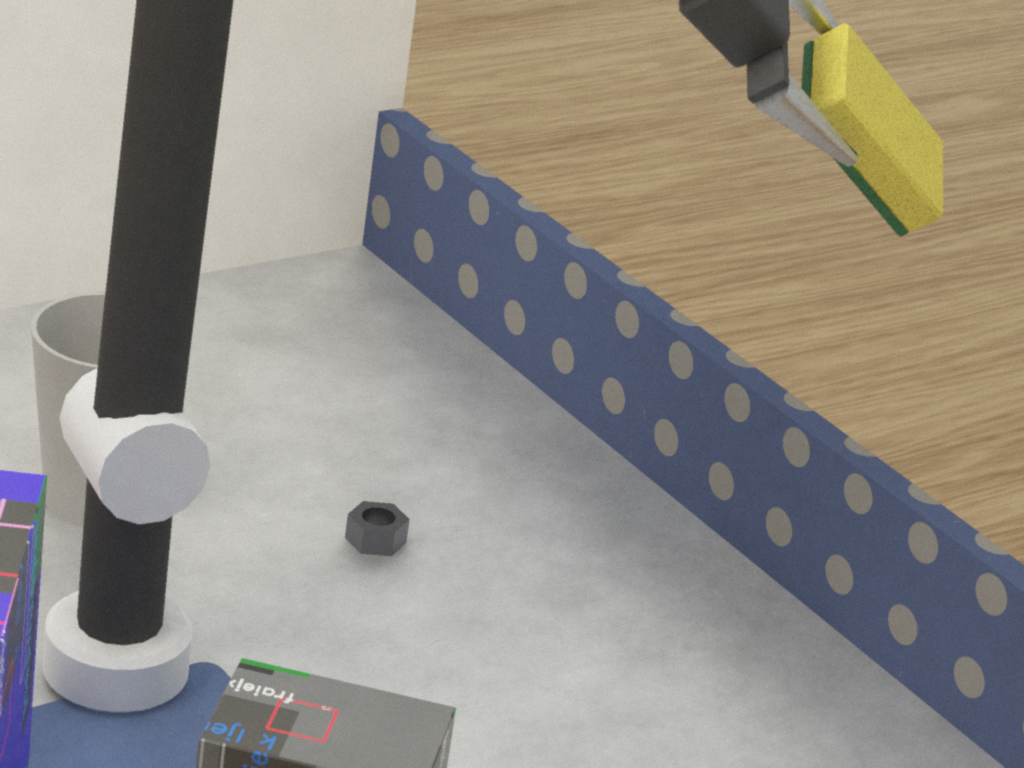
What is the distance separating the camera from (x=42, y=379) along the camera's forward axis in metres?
1.550

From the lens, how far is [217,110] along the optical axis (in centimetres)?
130.4

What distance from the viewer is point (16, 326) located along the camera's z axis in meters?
1.787

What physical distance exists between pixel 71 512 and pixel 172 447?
0.237m

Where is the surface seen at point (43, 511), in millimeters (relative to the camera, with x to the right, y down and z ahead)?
(-214, 58, 1248)

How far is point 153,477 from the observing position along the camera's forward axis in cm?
137.4

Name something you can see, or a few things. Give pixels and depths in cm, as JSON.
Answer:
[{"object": "sponge", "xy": [876, 130], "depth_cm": 147.1}]

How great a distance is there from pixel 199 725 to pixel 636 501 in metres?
0.373

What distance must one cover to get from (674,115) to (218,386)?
2.748 m

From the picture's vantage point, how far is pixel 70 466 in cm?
156.8

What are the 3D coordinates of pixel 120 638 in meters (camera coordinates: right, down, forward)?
(-0.205, 0.133, 1.429)

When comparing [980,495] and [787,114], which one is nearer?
[787,114]

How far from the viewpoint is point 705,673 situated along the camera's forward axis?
60.88 inches

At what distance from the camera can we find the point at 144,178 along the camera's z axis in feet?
4.281

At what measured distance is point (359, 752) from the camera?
3.797 ft

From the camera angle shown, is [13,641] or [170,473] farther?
[170,473]

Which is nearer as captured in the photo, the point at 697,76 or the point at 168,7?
the point at 168,7

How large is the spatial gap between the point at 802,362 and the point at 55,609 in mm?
2375
